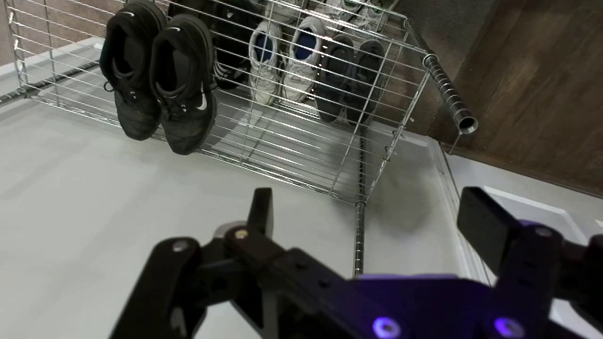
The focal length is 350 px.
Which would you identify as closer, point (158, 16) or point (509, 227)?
point (509, 227)

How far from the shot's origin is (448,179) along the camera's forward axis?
0.895m

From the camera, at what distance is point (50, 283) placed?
1.326 ft

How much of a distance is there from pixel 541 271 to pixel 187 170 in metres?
0.623

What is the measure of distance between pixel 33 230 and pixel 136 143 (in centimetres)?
25.6

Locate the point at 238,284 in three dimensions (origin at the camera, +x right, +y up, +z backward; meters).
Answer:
(-0.022, -0.038, -0.116)

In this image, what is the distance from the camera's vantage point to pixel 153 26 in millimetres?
537

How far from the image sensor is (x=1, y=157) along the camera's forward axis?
54.4 centimetres

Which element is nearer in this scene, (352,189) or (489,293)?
(489,293)

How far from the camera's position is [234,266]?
11.1 cm

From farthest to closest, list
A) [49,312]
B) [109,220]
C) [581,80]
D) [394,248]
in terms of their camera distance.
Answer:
[581,80] > [394,248] > [109,220] > [49,312]

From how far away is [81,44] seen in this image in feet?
3.035

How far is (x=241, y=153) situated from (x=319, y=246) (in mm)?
262

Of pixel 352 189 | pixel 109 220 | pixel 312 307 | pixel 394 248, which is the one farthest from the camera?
pixel 352 189

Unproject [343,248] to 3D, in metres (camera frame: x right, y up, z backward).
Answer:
(0.068, -0.132, -0.588)

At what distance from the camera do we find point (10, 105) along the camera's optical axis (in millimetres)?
664

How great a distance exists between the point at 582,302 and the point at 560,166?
4.040 ft

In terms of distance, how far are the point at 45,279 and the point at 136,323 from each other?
0.430 m

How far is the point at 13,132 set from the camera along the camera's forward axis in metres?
0.604

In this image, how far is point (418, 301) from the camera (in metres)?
0.088

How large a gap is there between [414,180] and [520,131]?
0.472m

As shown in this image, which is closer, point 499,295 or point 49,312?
point 499,295

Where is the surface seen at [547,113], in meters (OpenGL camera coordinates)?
(0.725, 0.171, -1.029)
